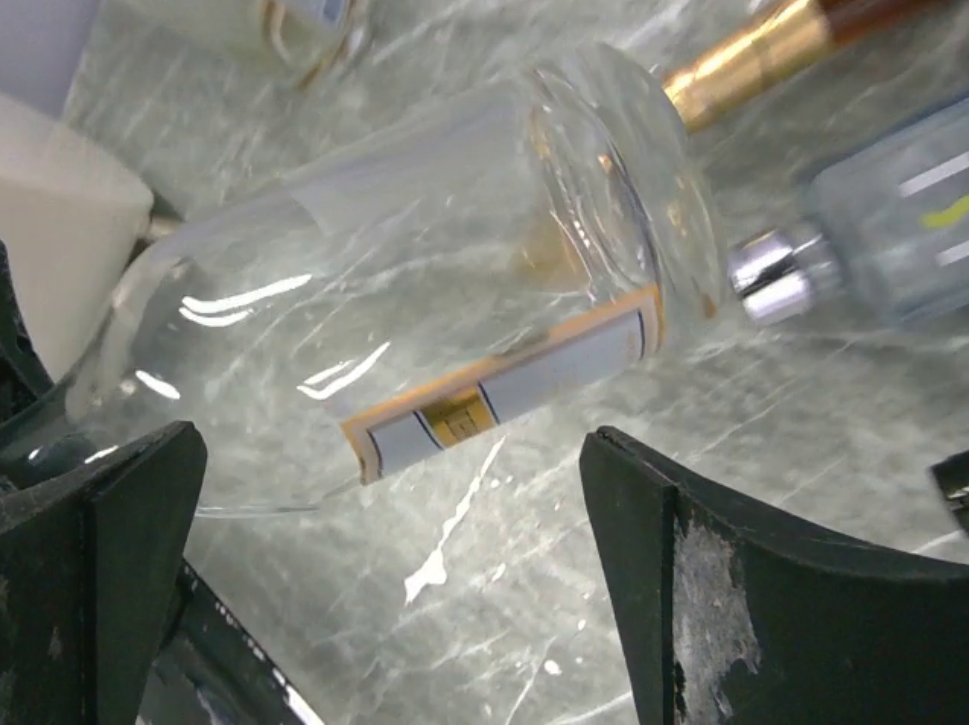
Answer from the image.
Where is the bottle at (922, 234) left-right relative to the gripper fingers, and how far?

The lateral shift required before the jaws line up with the bottle at (922, 234) is 16.2 cm right.

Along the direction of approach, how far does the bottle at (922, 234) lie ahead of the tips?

The axial distance from the jaws to the bottle at (922, 234) is 7.8 cm.

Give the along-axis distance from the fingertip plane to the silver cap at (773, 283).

Measured along the approach axis, the fingertips are short of the silver cap at (773, 283) by 9.0 cm.

